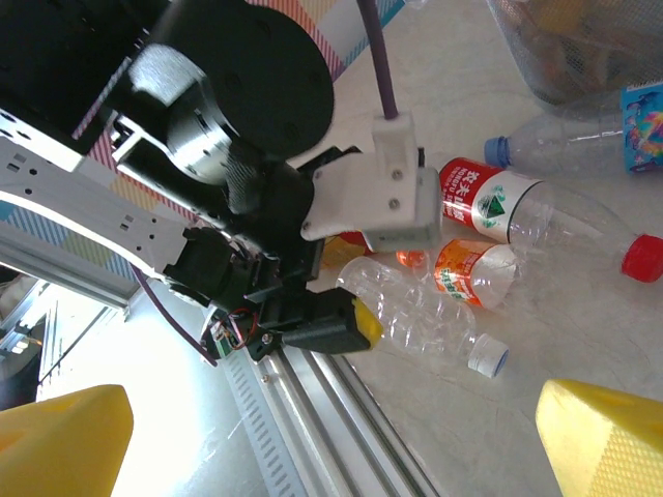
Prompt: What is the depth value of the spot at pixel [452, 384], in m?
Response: It's about 0.357 m away.

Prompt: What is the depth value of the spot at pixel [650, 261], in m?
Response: It's about 0.277 m away.

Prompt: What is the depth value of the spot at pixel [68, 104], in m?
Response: It's about 0.173 m away.

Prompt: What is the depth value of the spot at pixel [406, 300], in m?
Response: It's about 0.425 m away.

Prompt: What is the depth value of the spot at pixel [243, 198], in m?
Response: It's about 0.188 m away.

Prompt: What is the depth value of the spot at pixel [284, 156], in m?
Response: It's about 0.153 m away.

